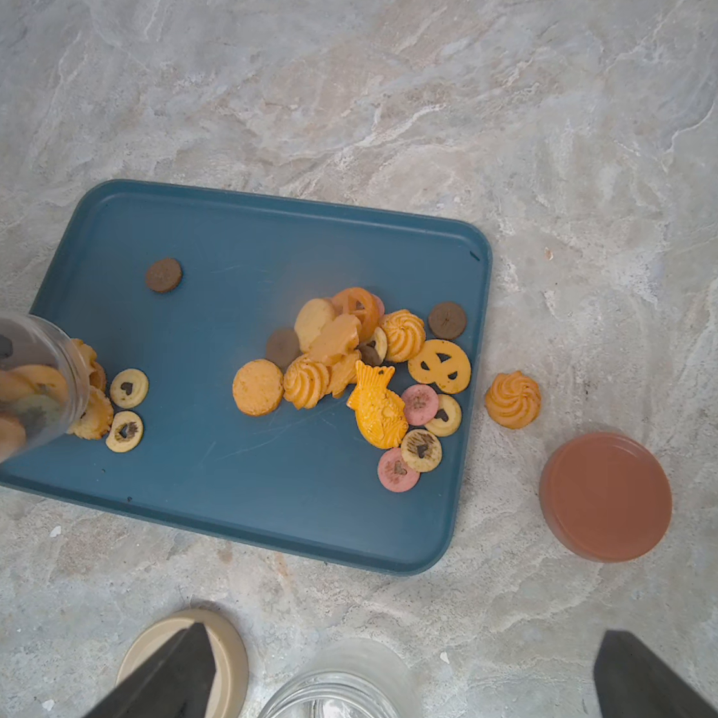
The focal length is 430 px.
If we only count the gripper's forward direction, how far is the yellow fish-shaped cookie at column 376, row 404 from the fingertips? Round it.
Roughly 9 inches ahead of the tips.
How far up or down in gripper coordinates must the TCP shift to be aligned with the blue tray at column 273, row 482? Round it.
In gripper coordinates, the vertical correction needed to align with the blue tray at column 273, row 482 is 4 inches down.
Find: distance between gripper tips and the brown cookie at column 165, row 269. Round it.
Roughly 15 inches.
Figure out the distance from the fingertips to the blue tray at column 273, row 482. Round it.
approx 10 inches
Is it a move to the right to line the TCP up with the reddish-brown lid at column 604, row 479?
yes
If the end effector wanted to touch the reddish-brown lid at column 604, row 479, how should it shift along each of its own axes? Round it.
Using the gripper's own axes, the move from the fingertips to the reddish-brown lid at column 604, row 479 is 5 inches right, 4 inches down and 7 inches forward.
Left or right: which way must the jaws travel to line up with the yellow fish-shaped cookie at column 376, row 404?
Easy: left.
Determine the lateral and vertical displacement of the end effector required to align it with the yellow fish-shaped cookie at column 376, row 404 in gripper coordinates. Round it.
The gripper should go 1 inch left and 2 inches down.
